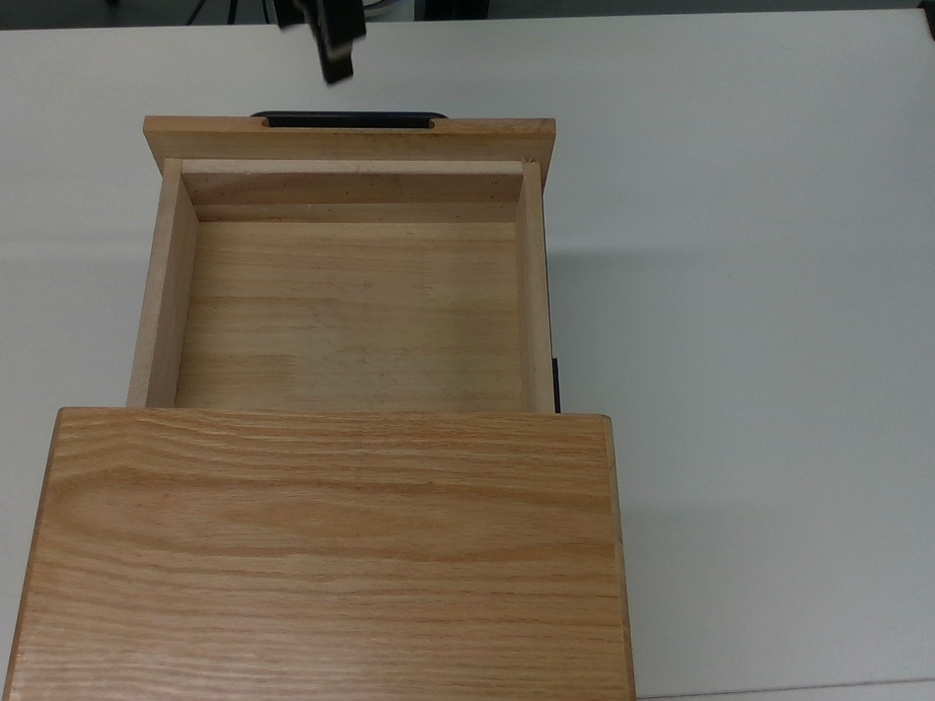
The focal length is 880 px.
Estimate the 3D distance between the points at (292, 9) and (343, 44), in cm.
9.0
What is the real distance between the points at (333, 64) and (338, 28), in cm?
3.9
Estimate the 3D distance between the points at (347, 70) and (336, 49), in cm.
2.0
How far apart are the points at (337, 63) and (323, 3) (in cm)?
6.0
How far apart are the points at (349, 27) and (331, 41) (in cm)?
1.6
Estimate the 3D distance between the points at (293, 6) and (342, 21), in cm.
10.5
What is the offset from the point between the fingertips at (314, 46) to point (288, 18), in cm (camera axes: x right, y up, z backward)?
-2.1, 2.7, -1.5
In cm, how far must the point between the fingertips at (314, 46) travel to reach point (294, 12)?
3.8
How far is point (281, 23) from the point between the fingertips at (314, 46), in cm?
3.8
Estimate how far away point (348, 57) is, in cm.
60.6
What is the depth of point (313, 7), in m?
0.57
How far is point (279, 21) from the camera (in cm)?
66.0
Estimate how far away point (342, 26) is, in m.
0.57
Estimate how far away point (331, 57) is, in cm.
60.0
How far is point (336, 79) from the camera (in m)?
0.62
